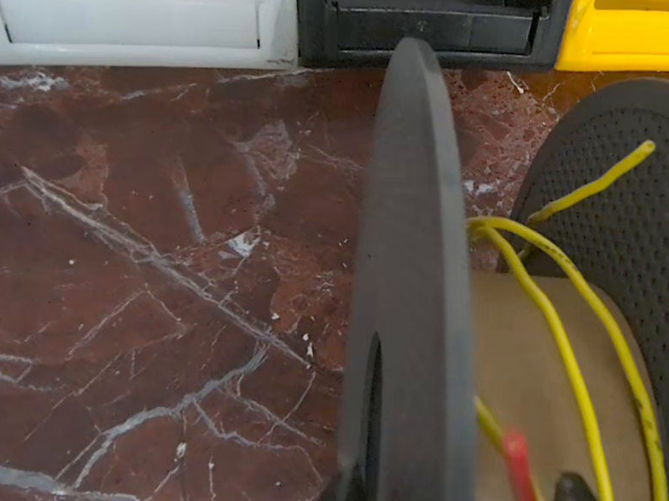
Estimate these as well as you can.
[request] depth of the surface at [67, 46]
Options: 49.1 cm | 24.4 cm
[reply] 24.4 cm
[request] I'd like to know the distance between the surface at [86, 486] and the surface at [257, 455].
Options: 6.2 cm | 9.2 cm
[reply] 6.2 cm
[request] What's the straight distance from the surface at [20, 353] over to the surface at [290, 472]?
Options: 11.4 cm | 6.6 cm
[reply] 11.4 cm
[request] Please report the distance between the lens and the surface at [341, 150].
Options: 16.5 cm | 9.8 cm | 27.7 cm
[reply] 27.7 cm
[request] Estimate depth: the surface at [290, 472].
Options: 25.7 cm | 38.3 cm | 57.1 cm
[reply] 25.7 cm
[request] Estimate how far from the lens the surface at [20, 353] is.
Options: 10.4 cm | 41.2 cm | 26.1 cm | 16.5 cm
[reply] 26.1 cm
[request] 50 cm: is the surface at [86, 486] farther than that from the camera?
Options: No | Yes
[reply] No
